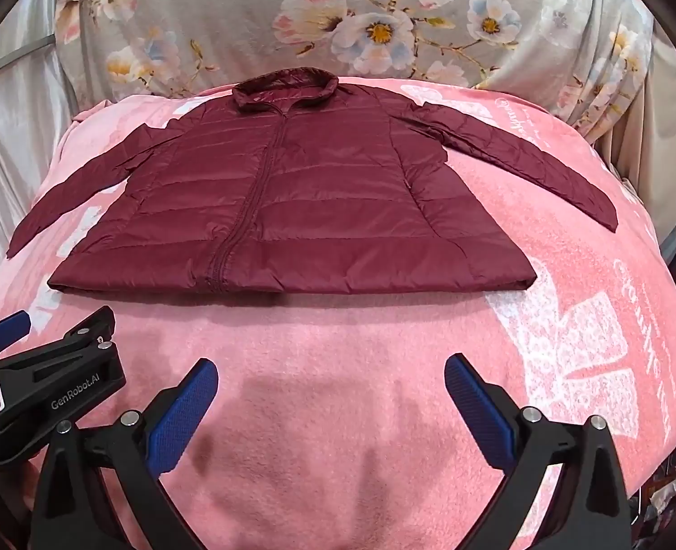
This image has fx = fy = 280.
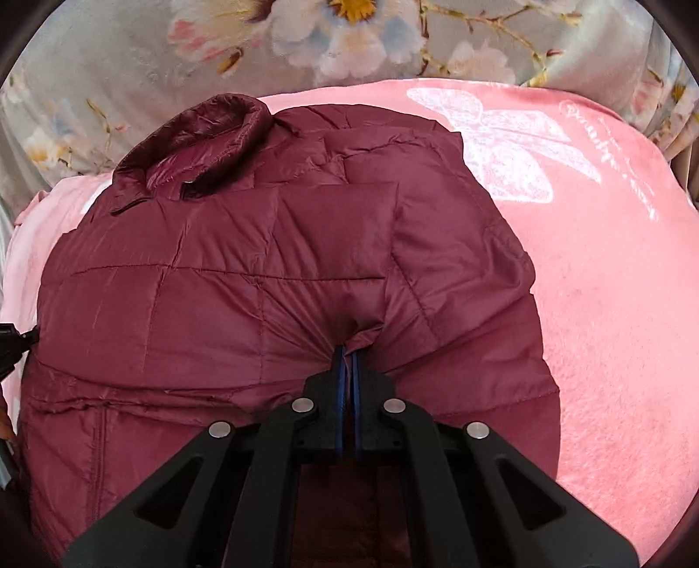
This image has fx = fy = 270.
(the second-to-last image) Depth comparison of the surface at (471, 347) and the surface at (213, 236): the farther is the surface at (213, 236).
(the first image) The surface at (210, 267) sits 191 millimeters from the camera.
